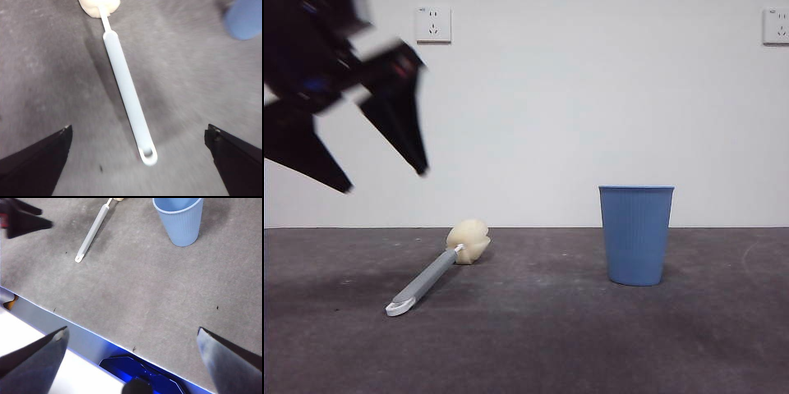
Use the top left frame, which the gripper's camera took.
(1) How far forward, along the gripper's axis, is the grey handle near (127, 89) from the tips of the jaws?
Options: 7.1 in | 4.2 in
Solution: 4.2 in
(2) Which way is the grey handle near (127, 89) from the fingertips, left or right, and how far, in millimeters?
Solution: Left: 15 mm.
